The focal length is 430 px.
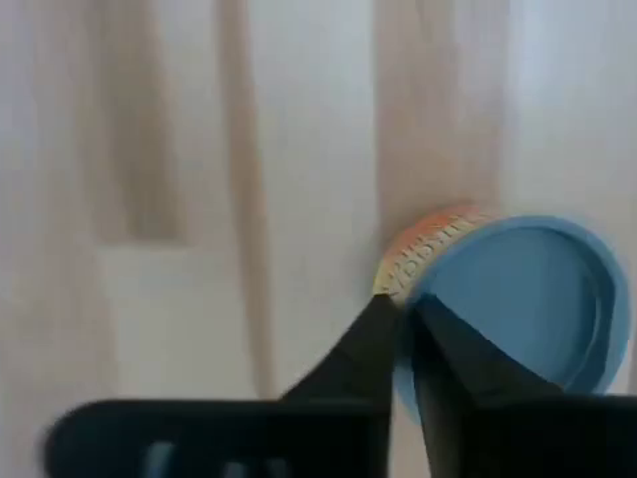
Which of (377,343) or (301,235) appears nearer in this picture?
(377,343)

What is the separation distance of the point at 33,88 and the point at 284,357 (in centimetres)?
10.8

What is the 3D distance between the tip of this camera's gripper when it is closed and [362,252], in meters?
0.034

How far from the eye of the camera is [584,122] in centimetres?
12.2

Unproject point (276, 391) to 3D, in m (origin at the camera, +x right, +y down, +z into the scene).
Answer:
(-0.014, 0.053, 0.153)

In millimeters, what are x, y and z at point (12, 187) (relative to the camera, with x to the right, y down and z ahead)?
(-90, -15, 136)

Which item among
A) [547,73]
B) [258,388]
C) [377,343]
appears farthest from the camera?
[258,388]

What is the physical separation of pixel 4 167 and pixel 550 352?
0.171 meters

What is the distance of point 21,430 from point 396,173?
6.23 inches

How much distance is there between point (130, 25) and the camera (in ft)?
0.398

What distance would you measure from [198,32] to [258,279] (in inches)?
2.87

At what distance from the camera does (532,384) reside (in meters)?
0.061

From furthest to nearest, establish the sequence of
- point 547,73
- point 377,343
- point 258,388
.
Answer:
1. point 258,388
2. point 547,73
3. point 377,343

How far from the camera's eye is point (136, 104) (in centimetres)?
12.7

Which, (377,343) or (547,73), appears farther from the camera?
(547,73)

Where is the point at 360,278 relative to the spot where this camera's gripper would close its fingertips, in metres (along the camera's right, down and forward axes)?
(-0.007, -0.007, 0.032)

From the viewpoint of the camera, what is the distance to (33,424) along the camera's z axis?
0.160 m

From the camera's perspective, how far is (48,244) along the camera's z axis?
140 millimetres

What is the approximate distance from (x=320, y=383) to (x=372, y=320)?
0.027 metres

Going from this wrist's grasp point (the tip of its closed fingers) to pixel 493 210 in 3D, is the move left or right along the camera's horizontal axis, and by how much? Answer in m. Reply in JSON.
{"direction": "right", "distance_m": 0.034}

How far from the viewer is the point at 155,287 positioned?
0.143 meters

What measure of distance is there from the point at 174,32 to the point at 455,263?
0.099 metres

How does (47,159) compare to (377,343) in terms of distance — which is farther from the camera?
(47,159)

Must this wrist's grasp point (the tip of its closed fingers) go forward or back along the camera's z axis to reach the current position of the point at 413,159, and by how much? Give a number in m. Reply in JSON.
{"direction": "forward", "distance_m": 0.020}

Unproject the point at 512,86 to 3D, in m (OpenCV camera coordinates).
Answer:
(0.056, -0.044, 0.120)

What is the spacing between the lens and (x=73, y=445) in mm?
39

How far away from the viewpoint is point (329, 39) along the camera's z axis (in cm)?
11.9
